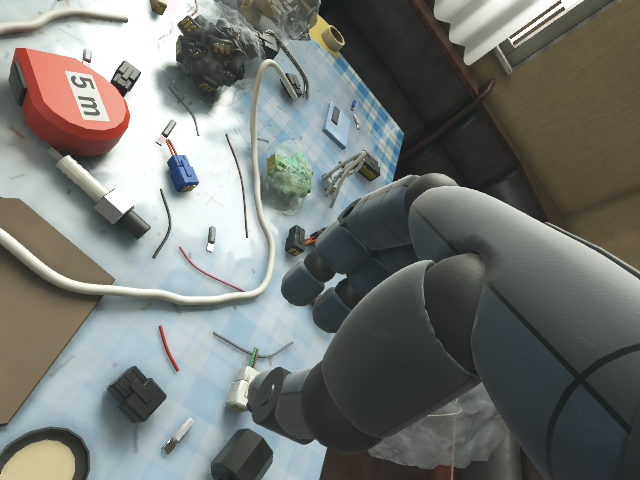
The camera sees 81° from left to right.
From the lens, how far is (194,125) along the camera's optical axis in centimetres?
37.6

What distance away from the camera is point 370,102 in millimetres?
719

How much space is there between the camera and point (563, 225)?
1362 mm

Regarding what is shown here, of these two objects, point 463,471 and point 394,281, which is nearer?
point 394,281

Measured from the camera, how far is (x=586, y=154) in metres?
1.306

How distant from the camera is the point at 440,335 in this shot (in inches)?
2.74

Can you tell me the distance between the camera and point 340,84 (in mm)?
656

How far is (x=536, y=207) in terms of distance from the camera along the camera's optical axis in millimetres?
1213

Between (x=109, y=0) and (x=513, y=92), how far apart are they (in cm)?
127.3

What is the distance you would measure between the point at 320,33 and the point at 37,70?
0.538 meters

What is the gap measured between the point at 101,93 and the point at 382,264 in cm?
25.6

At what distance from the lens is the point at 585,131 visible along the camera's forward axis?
49.77 inches

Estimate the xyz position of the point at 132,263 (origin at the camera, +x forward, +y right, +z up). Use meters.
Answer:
(0.278, -0.139, -0.017)

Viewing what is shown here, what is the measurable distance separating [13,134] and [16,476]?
211 millimetres

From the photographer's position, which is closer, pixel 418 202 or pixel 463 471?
pixel 418 202

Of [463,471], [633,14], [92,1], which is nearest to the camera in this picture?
[92,1]

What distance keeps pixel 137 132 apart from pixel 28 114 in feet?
0.270

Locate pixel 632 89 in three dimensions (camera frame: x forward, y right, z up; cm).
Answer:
(115.5, 96.6, 46.5)

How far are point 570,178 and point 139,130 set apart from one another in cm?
150.5

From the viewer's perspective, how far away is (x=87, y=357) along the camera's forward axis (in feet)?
0.771

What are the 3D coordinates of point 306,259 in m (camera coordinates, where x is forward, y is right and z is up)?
(0.158, -0.006, -0.008)

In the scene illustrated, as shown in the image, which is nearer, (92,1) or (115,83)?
(115,83)

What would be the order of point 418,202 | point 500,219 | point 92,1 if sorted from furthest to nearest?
point 92,1 > point 418,202 > point 500,219
